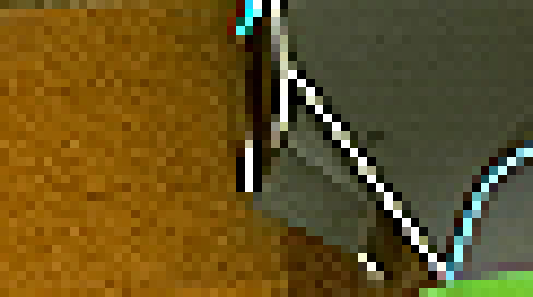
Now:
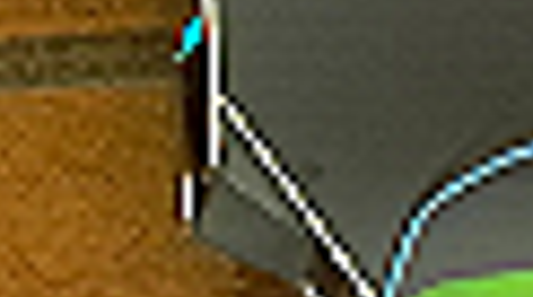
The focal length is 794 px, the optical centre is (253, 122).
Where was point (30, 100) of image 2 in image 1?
[78, 14]
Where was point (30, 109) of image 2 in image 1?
[78, 22]
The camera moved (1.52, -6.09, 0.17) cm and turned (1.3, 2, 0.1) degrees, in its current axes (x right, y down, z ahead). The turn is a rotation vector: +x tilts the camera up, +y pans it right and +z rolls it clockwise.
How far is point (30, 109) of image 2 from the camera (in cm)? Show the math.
Same point in image 1: (78, 22)
Lens distortion: small
Without the rotation = (78, 22) rotated by (-1.3, -2, -0.1) degrees = (49, 40)
Parallax in y = 40 - 109 = -69 px
Pixels from centre = 40 - 122 = -82 px
Depth = (focal length * move down - pixels from centre * move ahead) / parallax = (794 * (-6.09) - (-82) * 0.17) / (-69) = (-4835.46 - (-13.94)) / (-69) = -4821.52 / (-69) = 69.9 cm
